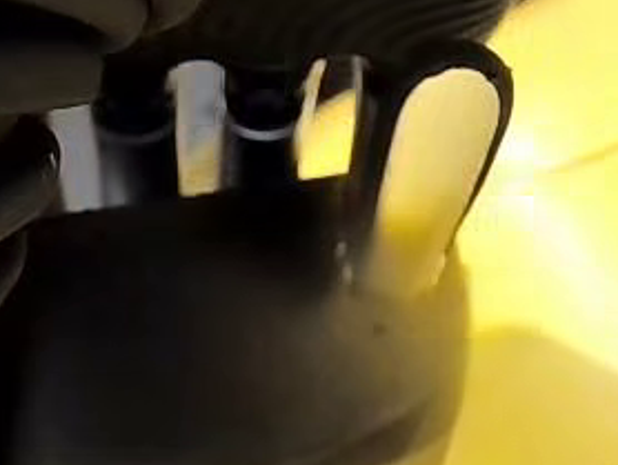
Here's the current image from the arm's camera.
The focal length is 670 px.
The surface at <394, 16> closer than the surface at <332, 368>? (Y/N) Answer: Y.
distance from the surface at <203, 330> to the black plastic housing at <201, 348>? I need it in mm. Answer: About 3 mm.
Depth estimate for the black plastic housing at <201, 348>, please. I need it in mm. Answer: About 100 mm.
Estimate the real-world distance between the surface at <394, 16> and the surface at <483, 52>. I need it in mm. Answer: About 14 mm.
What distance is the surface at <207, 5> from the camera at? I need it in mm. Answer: About 82 mm.
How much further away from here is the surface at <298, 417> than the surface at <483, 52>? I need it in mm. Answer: About 20 mm.
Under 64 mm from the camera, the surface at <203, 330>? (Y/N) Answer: N.
